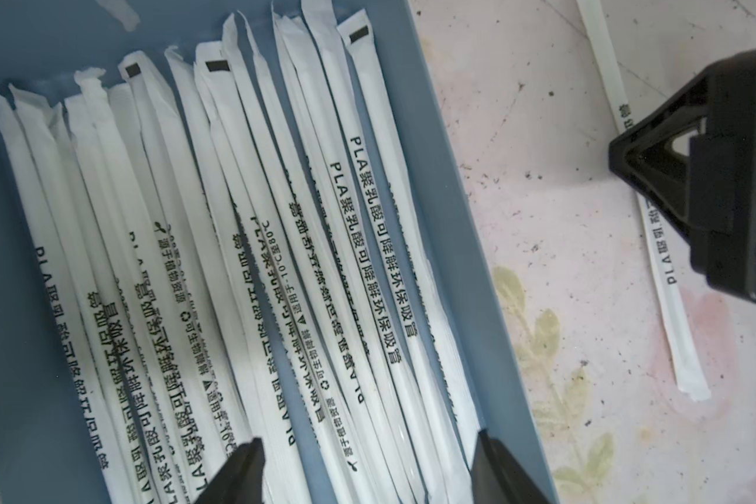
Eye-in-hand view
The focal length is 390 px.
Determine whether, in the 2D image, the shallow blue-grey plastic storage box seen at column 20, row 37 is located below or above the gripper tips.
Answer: above
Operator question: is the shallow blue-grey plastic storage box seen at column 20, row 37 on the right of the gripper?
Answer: no
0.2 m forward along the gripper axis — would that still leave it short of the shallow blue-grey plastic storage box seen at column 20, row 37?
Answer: no
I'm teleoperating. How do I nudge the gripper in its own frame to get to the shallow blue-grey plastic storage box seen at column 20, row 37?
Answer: left by 0.134 m, then up by 0.086 m, then forward by 0.105 m
